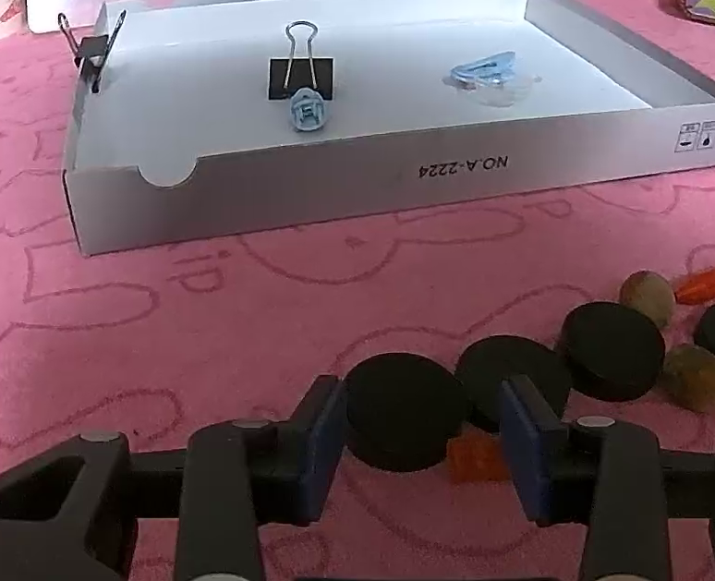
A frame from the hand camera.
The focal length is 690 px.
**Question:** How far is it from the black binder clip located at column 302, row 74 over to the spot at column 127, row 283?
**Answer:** 0.161 m.

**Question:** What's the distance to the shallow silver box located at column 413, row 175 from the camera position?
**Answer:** 0.256 m.

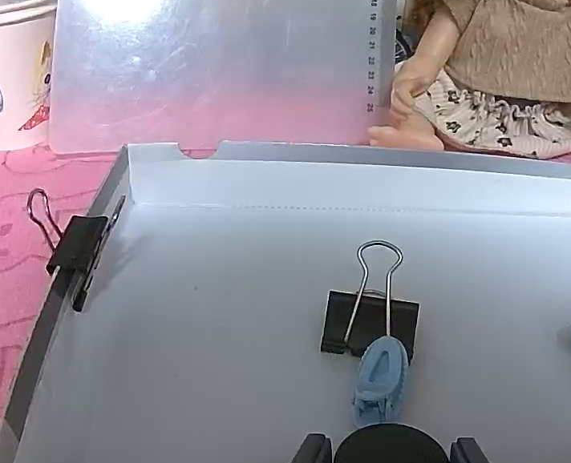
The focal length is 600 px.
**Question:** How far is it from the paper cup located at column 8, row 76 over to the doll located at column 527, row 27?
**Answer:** 0.337 m.

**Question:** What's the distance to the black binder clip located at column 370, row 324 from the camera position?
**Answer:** 0.206 m.

